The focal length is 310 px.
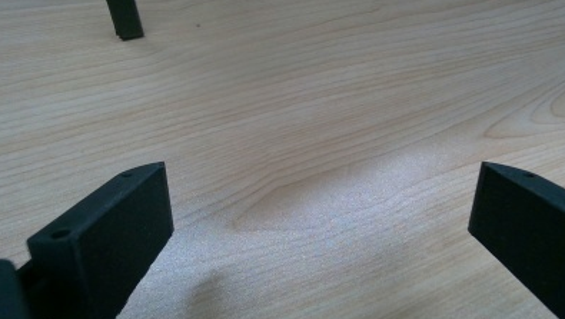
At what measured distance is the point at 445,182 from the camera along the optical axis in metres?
0.20

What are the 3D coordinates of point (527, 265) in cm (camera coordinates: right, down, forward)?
(6.1, 2.6, 7.6)

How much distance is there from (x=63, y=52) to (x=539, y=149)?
0.38 meters

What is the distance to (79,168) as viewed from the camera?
19.1 cm

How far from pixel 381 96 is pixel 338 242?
0.13m

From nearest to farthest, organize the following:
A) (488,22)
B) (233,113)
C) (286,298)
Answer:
(286,298)
(233,113)
(488,22)

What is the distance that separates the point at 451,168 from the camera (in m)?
0.20

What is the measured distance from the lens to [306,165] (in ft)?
0.66

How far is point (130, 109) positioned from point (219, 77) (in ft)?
0.23

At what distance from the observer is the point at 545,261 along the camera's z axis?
71 millimetres

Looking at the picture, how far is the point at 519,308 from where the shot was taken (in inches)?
5.94

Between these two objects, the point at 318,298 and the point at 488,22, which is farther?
the point at 488,22

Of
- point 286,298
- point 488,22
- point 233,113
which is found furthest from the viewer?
point 488,22

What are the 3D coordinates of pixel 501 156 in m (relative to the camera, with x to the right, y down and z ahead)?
(0.153, -0.002, 0.212)

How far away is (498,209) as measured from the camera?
8.4 centimetres

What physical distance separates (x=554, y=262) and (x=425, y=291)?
0.320 feet

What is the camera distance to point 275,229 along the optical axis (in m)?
0.17

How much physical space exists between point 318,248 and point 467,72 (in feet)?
0.70

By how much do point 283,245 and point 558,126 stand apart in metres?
0.23

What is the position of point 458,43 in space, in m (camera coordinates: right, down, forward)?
(0.171, -0.112, 0.294)

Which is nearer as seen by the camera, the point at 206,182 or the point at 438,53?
the point at 206,182

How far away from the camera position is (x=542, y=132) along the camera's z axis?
0.23 m

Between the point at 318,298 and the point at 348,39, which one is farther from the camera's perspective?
the point at 348,39
